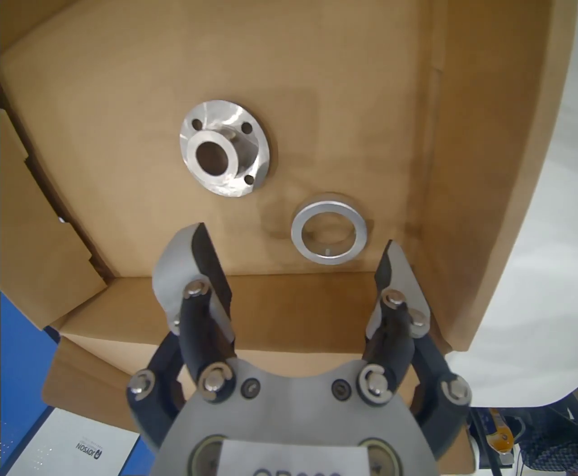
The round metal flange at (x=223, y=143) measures 5 cm across.
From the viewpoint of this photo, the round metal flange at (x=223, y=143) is 11 cm away.
